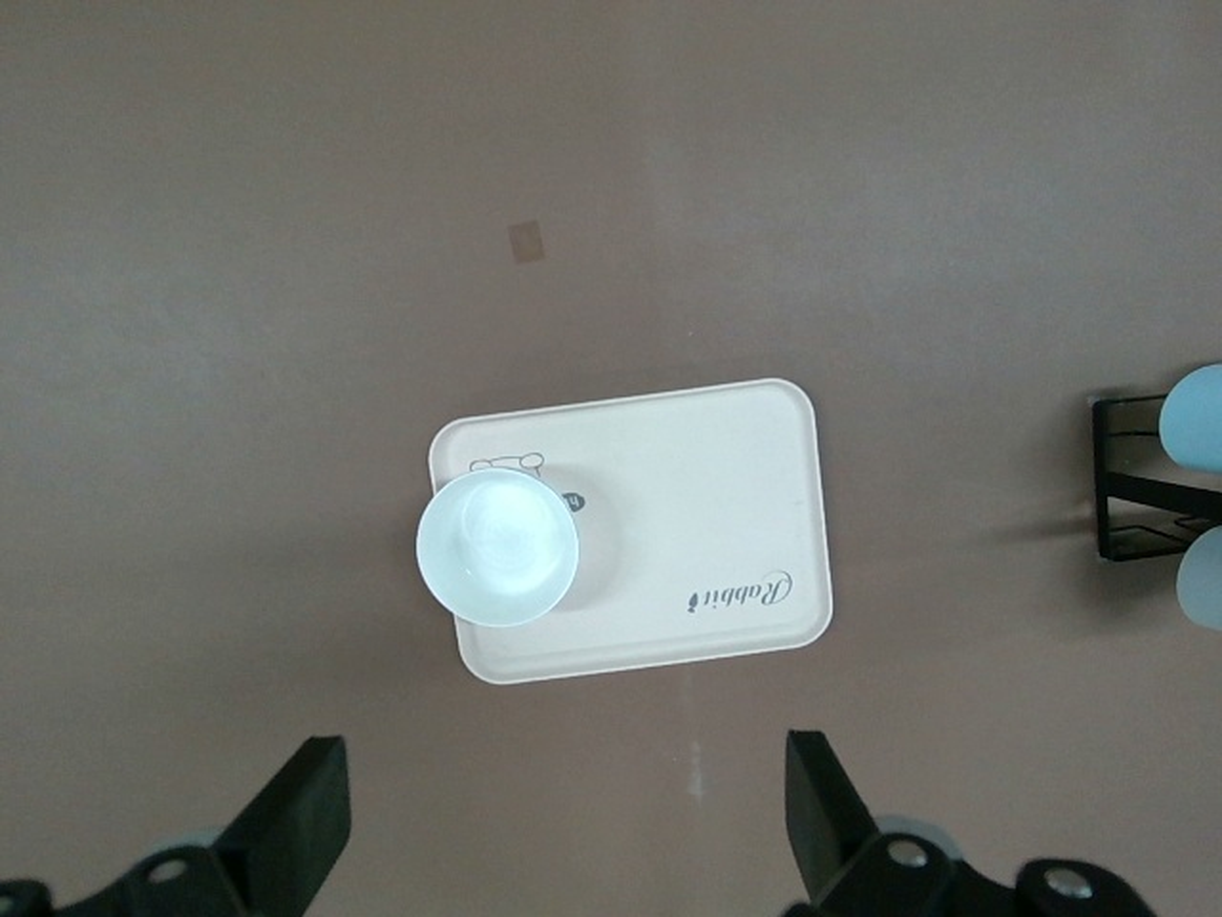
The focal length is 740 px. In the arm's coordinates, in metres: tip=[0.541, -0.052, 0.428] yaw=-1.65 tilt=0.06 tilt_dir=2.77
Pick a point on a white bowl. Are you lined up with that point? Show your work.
White bowl: pixel (499, 533)
Going straight down, the gripper lands at: (613, 468)
Error right in the image ≈ -0.090 m
Error up in the image ≈ -0.047 m
Image right, in the arm's axes = (cos(yaw), sin(yaw)) = (cos(-1.65), sin(-1.65)) = (-0.079, -0.997)
Image up, in the arm's axes = (-sin(yaw), cos(yaw)) = (0.997, -0.079)
Move = error right × image right + error up × image up = -0.090 × (-0.079, -0.997) + (-0.047) × (0.997, -0.079) = (-0.040, 0.093) m
Goal = tip + move = (0.541, -0.052) + (-0.040, 0.093) = (0.501, 0.041) m
Distance to move = √((-0.040)² + 0.093²) = 0.101 m
Lined up (within 0.02 m)? 0.101 ≥ 0.02, so no
